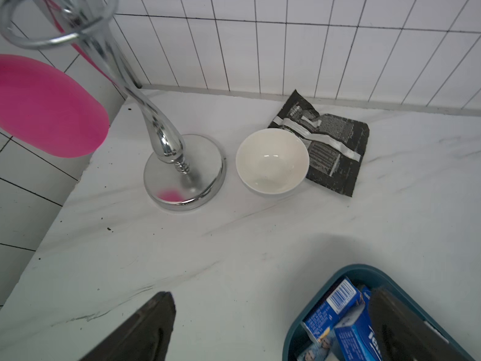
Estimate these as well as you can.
**Question:** Would a small pan to the left move the packets at pixel [332, 308] closer to the edge of the picture?
**Answer:** yes

**Question:** Which way should a virtual pan shift the view, left or right, so that the packets at pixel [332, 308] drifts toward the edge?
**Answer:** left

